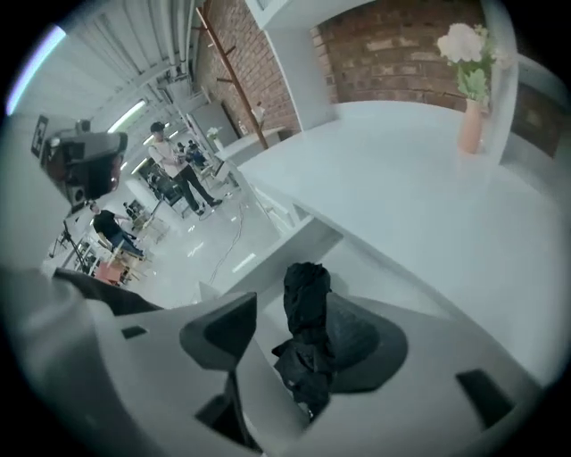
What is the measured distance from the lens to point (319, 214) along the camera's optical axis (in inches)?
7.73

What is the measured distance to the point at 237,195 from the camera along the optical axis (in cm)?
227.8

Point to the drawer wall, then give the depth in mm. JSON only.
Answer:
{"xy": [286, 246], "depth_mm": 242}

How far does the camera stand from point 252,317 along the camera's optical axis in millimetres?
85

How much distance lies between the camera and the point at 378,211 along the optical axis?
0.156 m

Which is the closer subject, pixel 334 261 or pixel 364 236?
pixel 364 236

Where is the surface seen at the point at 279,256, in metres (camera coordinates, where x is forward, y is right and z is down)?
(0.241, -0.015, 0.053)

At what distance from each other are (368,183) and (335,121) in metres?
0.573

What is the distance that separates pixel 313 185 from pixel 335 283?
0.187 meters

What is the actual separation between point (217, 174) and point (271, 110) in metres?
1.069

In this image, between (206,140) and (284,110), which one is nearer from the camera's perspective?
(284,110)

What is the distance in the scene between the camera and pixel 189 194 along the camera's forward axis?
214.0 centimetres

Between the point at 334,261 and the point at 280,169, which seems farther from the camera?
the point at 280,169

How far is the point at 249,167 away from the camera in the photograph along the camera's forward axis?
17.94 inches

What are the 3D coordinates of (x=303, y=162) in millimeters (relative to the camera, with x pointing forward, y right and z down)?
(321, 40, -163)

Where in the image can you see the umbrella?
[306, 294]

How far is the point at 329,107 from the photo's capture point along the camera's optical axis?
546mm

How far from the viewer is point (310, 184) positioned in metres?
0.249

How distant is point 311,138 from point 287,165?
0.686 feet
